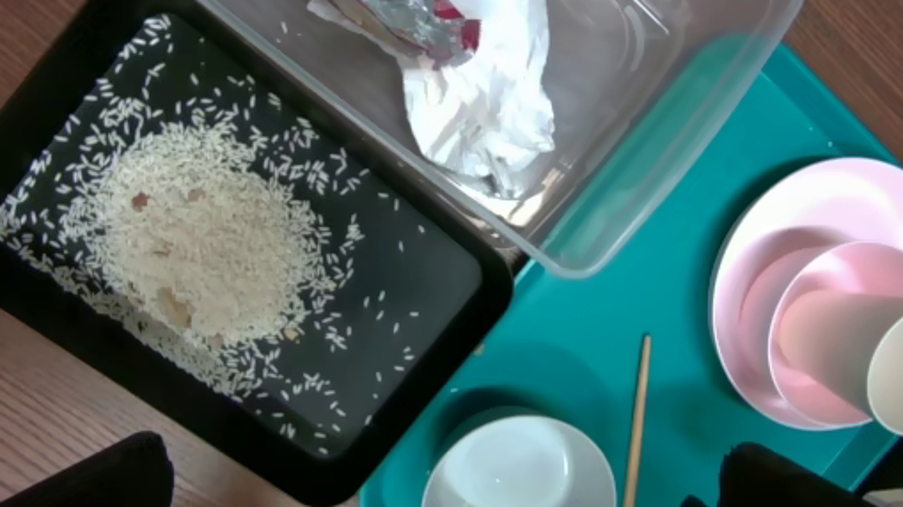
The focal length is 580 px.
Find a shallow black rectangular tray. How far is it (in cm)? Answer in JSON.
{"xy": [431, 288], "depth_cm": 36.5}
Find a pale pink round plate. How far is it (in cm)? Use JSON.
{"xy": [751, 261], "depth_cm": 37.8}
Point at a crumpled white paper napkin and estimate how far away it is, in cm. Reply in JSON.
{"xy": [483, 85], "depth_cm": 32.0}
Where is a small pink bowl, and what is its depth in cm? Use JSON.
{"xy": [882, 270], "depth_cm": 36.1}
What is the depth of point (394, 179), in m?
0.35
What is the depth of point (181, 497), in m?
0.36
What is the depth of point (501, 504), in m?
0.39
